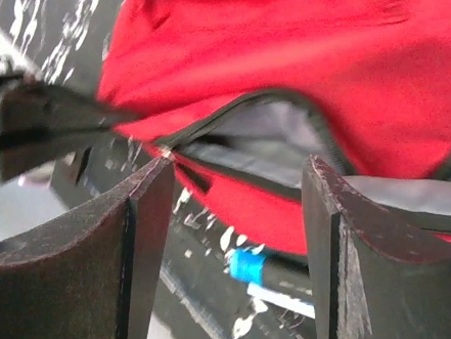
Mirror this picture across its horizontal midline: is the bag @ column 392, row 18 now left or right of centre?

Right.

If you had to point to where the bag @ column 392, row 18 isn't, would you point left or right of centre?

Left.

